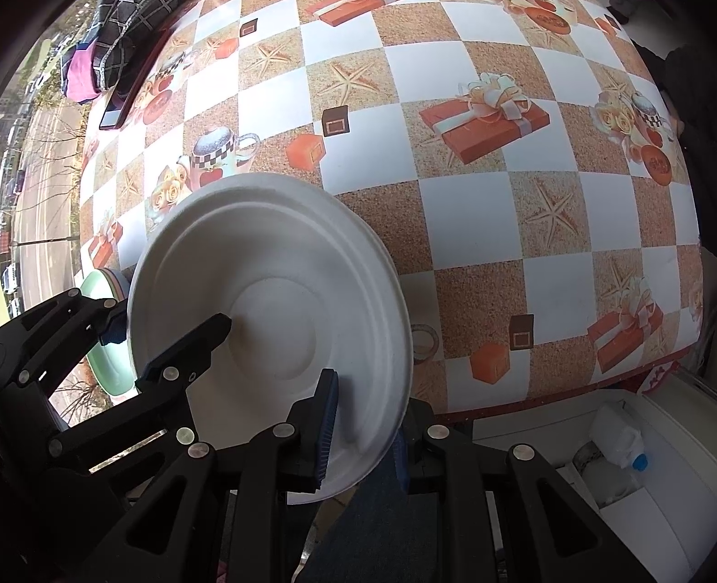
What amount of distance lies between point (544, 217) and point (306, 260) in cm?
16.7

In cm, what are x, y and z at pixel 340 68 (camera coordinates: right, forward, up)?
(-1.5, 17.2, 17.9)

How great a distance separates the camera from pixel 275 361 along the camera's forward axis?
0.136m

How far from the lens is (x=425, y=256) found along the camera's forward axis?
0.608 ft

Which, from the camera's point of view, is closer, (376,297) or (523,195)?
(376,297)

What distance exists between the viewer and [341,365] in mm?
122

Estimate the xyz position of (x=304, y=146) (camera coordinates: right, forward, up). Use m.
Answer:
(-0.040, 0.187, 0.109)

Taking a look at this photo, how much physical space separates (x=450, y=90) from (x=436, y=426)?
0.215 metres

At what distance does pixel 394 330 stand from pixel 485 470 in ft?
0.161

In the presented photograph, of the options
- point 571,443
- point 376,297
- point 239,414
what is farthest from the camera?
point 571,443

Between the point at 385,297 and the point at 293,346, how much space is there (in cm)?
7.1

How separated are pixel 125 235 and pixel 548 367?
0.434 m

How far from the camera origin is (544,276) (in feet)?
0.558

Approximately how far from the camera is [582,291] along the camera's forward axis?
164 millimetres

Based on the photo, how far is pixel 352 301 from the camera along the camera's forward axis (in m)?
0.114

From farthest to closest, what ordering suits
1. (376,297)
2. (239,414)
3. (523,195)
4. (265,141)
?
(265,141)
(523,195)
(239,414)
(376,297)

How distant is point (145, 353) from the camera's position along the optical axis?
10.9cm

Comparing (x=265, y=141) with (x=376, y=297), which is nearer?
(x=376, y=297)

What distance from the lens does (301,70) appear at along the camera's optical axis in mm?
178

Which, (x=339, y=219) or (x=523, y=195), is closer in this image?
(x=339, y=219)

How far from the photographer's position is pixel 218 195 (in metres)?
0.095

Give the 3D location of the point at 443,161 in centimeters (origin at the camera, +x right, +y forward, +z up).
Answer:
(5.8, 17.3, 9.0)

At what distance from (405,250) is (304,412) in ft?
0.430
